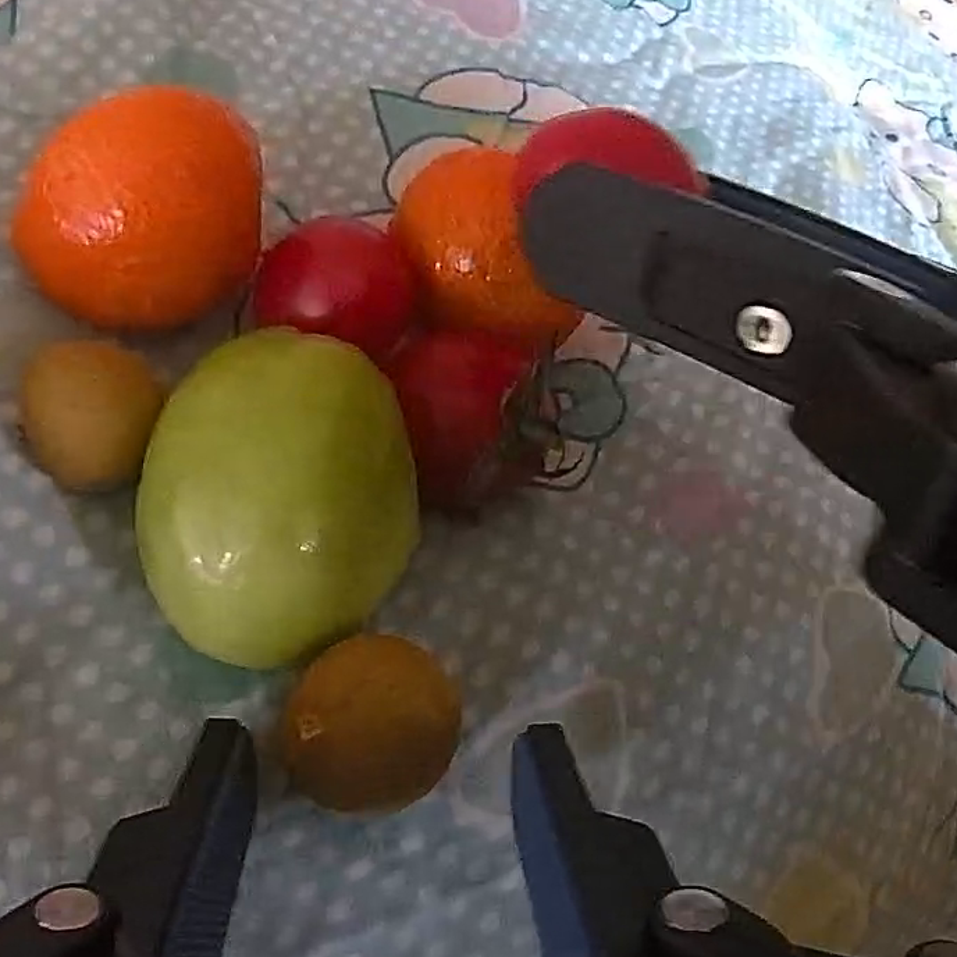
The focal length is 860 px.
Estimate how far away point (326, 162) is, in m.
0.170
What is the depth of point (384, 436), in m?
0.122
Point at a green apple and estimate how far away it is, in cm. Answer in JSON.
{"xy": [281, 473], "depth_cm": 11.4}
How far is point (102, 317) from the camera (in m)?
0.131
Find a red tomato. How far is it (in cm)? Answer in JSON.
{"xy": [621, 141], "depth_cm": 11.2}
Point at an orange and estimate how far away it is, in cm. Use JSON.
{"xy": [134, 223], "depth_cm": 12.1}
